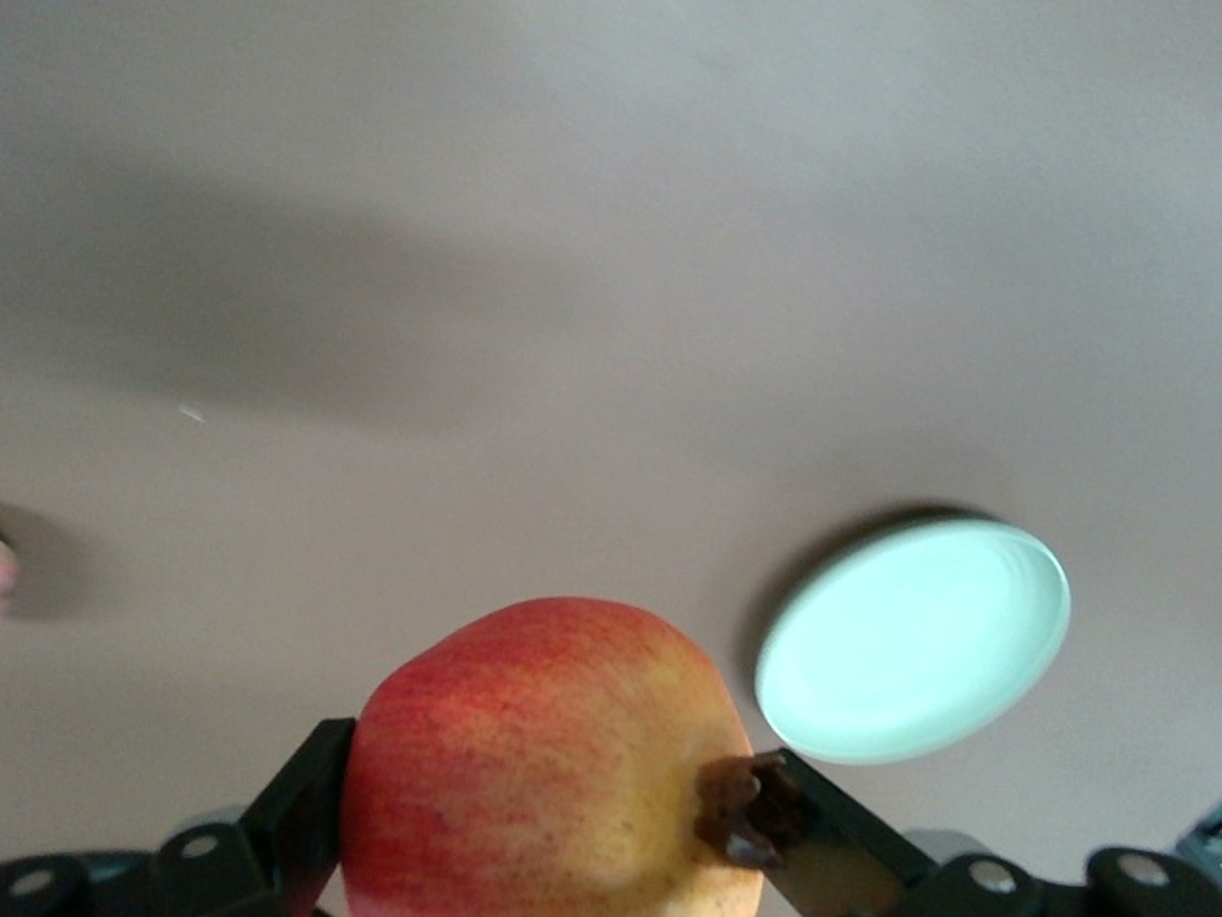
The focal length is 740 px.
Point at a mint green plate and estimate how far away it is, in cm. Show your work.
Pixel: (915, 640)
Edge pixels: (767, 718), (1058, 562)
Span in pixels = sqrt((1058 - 767)^2 + (718 - 562)^2) = 330 px
Actual span: about 22.3 cm
Distance from the camera = focal length * actual span / span in pixels = 740 * 22.3 / 330 = 50.0 cm
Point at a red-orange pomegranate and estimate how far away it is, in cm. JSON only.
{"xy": [545, 767], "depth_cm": 11.8}
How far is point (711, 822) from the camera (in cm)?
12.7
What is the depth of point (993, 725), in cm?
60.5
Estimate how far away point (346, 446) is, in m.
0.385
